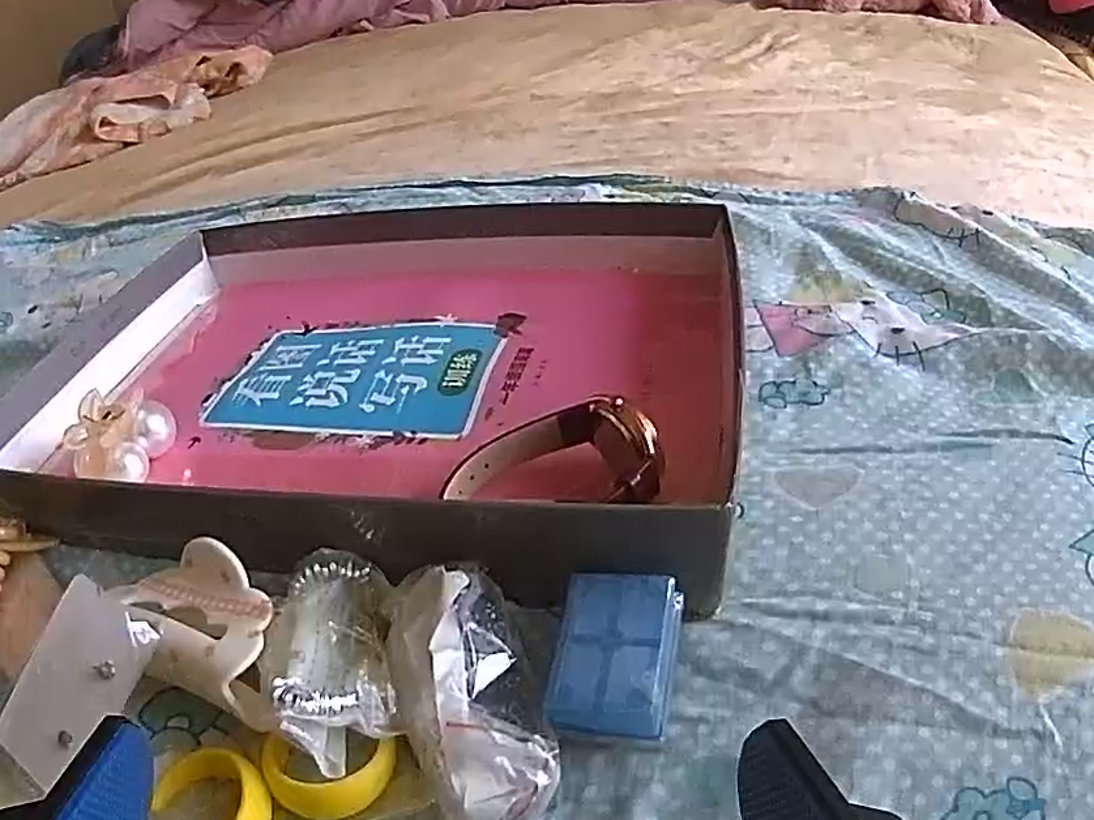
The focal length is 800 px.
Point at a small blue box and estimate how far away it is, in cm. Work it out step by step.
Location: (616, 657)
Edges: (556, 647), (673, 663)
Apparent size = √((673 − 556)² + (663 − 647)²) = 118 px
Physical size ≈ 3.1 cm
Distance from the camera = focal length × physical size / apparent size = 800 × 3.1 / 118 = 21.0 cm
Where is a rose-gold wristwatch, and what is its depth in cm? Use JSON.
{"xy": [635, 449], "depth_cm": 24.3}
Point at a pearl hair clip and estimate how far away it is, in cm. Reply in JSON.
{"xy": [120, 428], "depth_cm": 30.1}
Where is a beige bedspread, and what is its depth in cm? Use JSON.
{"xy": [649, 89], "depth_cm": 68.9}
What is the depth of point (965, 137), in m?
0.53
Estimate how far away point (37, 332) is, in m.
0.46
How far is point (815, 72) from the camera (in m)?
0.71
